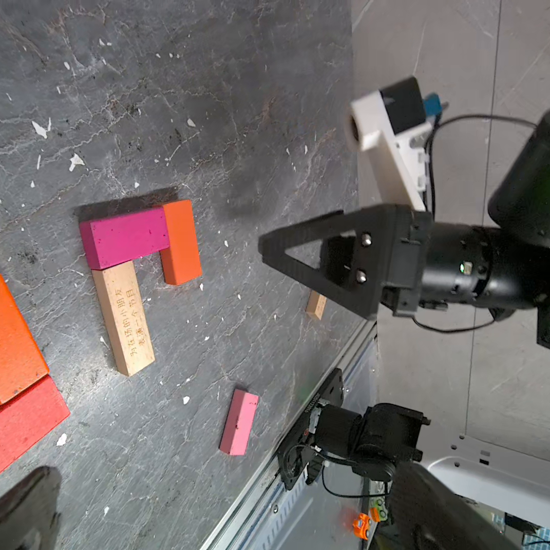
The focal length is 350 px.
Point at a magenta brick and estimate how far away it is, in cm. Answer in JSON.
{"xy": [121, 238], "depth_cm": 22.5}
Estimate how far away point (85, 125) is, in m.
0.214
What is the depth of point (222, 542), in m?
0.373
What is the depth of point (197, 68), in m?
0.283
